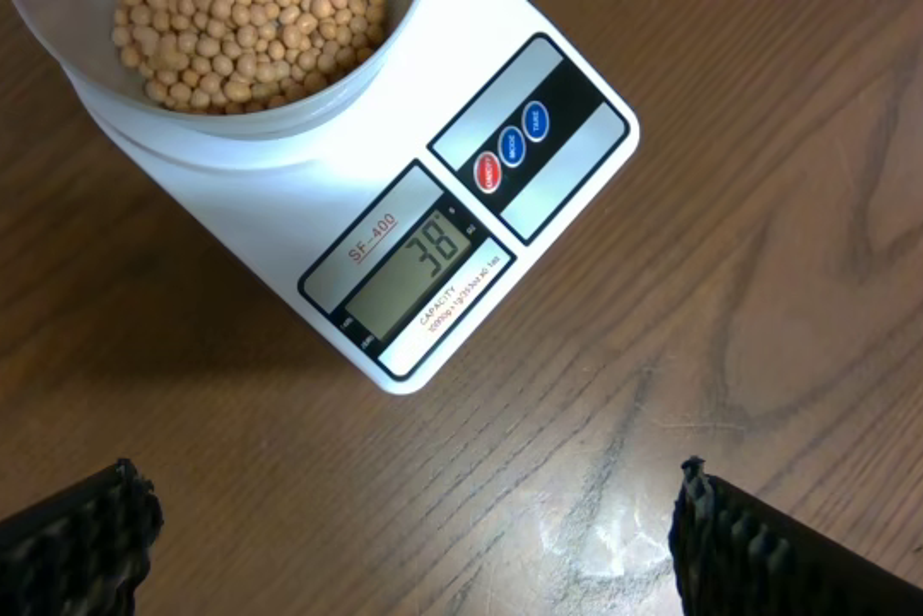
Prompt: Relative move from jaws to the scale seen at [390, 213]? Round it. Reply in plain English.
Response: Looks like 1 centimetre left, 1 centimetre up and 14 centimetres forward.

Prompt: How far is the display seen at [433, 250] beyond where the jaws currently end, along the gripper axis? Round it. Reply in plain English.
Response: 13 centimetres ahead.

